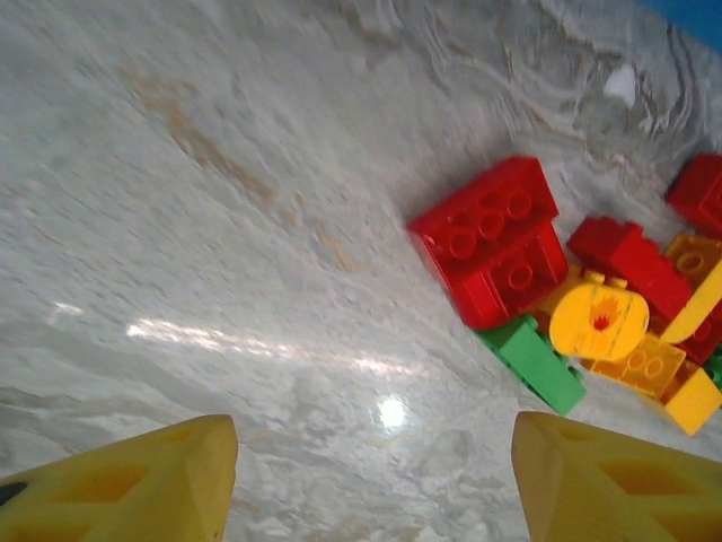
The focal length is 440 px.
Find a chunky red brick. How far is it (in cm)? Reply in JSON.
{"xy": [496, 237], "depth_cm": 20.7}
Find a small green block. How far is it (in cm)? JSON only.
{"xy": [543, 364], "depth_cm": 21.8}
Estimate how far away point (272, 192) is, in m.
0.189
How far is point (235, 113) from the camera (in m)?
0.176
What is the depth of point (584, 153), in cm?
22.8
